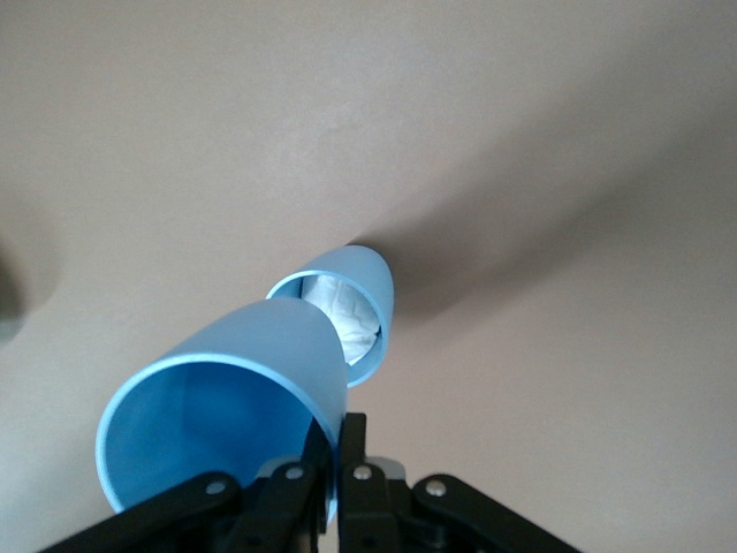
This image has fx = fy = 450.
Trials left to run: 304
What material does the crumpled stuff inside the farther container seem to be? Paper or tissue
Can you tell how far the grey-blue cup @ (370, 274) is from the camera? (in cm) 29.2 centimetres.
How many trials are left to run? 304 trials
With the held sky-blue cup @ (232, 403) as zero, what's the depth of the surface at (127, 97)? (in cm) 14.0 centimetres.
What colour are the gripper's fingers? Black
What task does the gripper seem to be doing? Pouring or stacking cups
